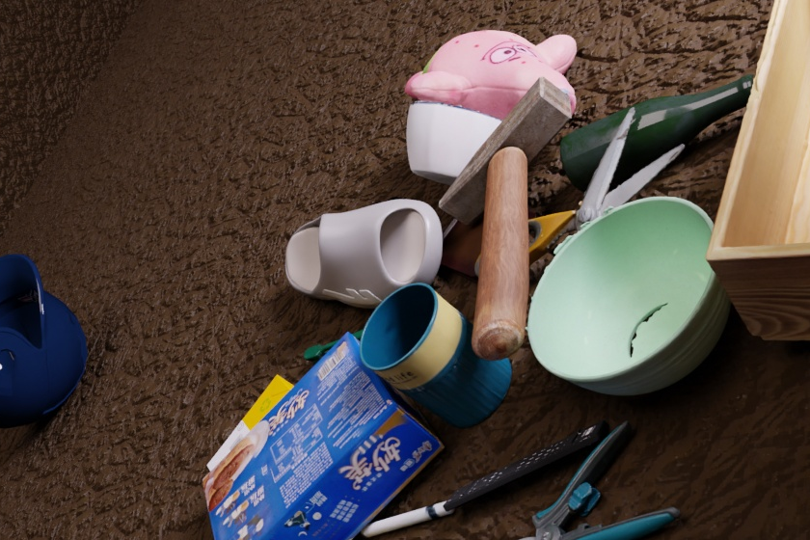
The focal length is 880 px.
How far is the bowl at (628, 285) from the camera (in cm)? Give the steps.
Edges: (529, 305), (729, 305)
Physical span ~ 14.2 cm
Apparent span = 729 - 529 = 200 px
Distance = focal length * physical span / apparent span = 880 * 14.2 / 200 = 62.5 cm
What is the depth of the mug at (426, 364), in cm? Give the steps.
Edges: (376, 307), (494, 411)
Physical span ~ 13.3 cm
Apparent span = sqrt((494 - 376)**2 + (411 - 307)**2) = 157 px
Distance = focal length * physical span / apparent span = 880 * 13.3 / 157 = 74.5 cm
